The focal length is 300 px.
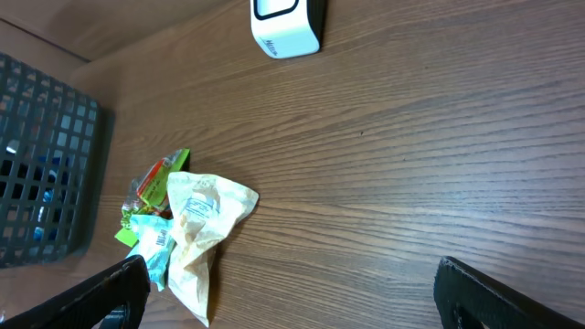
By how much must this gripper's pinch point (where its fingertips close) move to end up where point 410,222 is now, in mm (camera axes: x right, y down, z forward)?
(124, 26, 209)

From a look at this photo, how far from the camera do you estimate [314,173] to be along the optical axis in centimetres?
37.6

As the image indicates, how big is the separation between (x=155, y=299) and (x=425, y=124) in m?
0.474

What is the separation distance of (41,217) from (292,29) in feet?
1.825

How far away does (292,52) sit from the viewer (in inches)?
16.77

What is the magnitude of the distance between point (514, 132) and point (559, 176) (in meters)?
0.052

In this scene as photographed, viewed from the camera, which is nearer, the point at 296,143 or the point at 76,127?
the point at 296,143

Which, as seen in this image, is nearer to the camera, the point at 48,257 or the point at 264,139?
the point at 264,139

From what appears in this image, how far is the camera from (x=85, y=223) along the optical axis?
613 millimetres

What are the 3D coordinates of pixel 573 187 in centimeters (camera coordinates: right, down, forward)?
(23.6, 2.1, 24.5)

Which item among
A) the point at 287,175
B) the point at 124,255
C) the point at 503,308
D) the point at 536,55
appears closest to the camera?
the point at 503,308

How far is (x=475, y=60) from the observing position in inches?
12.09

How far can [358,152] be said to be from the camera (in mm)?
352

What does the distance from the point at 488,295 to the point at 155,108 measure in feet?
2.098

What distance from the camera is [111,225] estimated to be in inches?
23.25

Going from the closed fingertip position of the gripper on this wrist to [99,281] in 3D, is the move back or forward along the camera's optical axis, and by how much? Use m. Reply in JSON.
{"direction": "back", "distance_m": 0.022}

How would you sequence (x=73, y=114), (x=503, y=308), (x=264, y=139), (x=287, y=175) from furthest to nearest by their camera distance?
(x=73, y=114)
(x=264, y=139)
(x=287, y=175)
(x=503, y=308)

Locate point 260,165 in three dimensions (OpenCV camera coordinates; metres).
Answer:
(-0.042, 0.004, 0.425)

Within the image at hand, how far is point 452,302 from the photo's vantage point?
8.5cm

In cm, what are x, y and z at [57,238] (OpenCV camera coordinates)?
(-44.7, 14.6, 56.3)

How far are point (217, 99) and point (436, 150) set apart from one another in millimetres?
357

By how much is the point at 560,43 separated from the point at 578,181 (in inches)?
5.11

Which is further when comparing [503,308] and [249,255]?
[249,255]

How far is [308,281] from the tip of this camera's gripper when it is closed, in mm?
274

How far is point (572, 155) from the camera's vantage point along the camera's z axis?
0.250 m

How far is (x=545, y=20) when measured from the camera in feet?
0.929

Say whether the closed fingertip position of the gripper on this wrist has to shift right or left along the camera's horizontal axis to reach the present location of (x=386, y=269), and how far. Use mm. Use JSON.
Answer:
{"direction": "right", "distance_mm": 100}
